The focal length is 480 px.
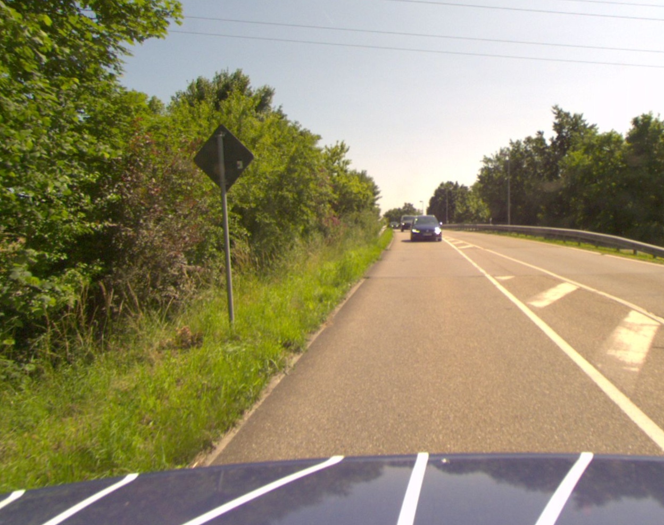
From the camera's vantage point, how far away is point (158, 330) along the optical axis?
24.5ft

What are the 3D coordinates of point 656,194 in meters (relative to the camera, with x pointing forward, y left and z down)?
(24.38, -18.61, -3.72)

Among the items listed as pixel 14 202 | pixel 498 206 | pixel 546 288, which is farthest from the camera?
pixel 498 206

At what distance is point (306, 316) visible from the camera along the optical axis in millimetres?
7663

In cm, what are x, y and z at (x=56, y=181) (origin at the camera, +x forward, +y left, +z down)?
(596, 292, -92)

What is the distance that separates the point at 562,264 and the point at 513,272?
251cm

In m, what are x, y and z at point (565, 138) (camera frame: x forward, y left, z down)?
(38.41, -20.51, -10.73)

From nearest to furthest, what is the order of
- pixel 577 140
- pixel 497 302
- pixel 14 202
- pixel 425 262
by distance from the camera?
pixel 14 202 → pixel 497 302 → pixel 425 262 → pixel 577 140

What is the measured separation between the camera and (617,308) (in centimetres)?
755

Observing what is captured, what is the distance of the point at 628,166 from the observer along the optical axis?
25.8 metres

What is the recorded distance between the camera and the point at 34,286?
5.63 metres

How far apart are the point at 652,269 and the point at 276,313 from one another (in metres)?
10.9

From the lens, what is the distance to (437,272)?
44.4 feet

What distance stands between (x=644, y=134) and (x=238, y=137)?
2446 cm

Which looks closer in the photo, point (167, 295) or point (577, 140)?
point (167, 295)

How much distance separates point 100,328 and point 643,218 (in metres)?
26.9

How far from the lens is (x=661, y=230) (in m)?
25.2

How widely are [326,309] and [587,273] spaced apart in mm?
7900

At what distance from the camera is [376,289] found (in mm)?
10802

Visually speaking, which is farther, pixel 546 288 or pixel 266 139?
pixel 266 139

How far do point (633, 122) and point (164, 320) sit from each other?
27986mm

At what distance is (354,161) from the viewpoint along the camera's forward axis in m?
32.3

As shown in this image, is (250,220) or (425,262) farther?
(425,262)
